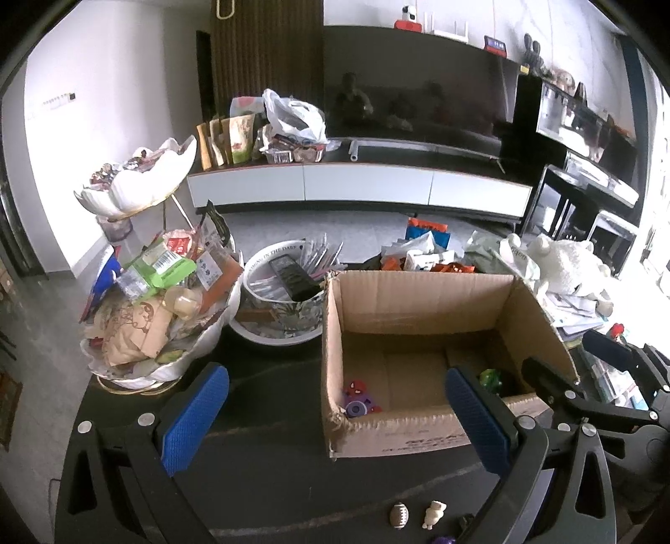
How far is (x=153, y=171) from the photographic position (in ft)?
0.723

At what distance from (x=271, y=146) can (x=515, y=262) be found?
123.6 cm

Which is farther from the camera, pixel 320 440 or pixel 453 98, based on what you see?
pixel 453 98

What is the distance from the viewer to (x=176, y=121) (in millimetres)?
2051

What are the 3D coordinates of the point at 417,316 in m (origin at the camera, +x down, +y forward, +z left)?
(0.029, 0.270, -0.088)

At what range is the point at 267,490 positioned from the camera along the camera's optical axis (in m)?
0.219

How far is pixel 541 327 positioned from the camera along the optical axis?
0.212 metres

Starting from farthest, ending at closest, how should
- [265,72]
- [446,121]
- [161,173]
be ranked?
1. [446,121]
2. [265,72]
3. [161,173]

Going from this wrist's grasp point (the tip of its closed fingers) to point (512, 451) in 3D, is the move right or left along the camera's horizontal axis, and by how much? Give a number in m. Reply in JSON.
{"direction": "right", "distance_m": 0.057}

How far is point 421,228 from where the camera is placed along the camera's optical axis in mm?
392

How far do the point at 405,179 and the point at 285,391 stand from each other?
1.186 metres

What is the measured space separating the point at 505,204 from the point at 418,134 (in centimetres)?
67.8

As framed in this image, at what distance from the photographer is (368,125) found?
130.8cm

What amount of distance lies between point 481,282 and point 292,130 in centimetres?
125.0

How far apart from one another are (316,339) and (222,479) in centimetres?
24.0

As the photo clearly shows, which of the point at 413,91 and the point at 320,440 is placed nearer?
the point at 320,440

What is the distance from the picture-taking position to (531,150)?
3.621 feet

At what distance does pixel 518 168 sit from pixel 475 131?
38.7cm

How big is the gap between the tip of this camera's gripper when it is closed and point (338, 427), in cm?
6.2

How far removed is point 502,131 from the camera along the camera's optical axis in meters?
1.200

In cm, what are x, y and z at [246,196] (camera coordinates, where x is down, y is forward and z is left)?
(-49.5, 126.2, 47.2)

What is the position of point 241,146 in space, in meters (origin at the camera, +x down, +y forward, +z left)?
(-0.770, 1.172, 0.503)

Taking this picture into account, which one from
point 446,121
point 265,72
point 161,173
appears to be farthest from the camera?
point 446,121

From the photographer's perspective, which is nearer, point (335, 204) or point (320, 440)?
point (320, 440)

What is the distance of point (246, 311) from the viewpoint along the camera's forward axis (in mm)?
361

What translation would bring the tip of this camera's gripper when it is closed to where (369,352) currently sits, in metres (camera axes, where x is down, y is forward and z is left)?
(0.050, 0.215, -0.046)

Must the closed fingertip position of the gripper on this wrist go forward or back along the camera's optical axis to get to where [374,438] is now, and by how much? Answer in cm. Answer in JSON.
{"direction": "forward", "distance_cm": 4.5}
